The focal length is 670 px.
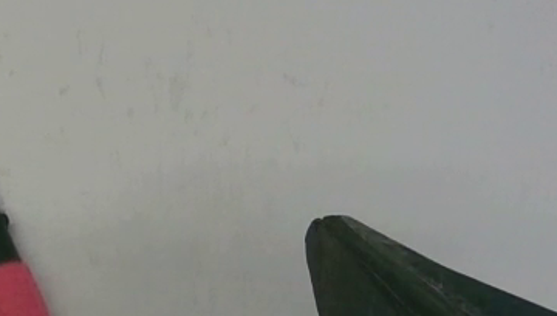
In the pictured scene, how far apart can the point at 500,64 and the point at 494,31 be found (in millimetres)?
21

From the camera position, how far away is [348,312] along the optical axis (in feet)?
0.435

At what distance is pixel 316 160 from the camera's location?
308mm

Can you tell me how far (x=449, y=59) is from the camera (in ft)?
1.168

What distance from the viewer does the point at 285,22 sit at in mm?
340

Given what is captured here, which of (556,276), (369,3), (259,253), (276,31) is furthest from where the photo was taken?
(369,3)

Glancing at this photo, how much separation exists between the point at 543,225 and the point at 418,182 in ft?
0.185

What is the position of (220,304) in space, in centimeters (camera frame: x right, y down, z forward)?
(-2.3, 5.7, 26.5)

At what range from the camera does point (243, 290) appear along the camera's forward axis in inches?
10.65

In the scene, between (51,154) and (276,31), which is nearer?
(51,154)

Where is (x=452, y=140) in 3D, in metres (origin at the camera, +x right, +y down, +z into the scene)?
(0.077, -0.008, 0.333)

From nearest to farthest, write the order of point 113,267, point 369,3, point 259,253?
point 113,267 < point 259,253 < point 369,3

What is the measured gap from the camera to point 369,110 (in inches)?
12.92

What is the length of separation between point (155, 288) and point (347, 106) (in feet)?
0.418

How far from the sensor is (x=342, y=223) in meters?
0.141

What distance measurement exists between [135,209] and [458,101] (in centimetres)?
16.7

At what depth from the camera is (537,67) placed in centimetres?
36.9

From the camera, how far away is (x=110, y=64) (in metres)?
0.301

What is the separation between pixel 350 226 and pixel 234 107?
0.178 m

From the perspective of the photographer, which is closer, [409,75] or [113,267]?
[113,267]

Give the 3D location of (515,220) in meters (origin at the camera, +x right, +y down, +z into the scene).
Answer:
(0.100, 0.027, 0.321)

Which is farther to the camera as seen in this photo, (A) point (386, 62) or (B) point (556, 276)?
(A) point (386, 62)

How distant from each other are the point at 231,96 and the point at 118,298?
4.23 inches
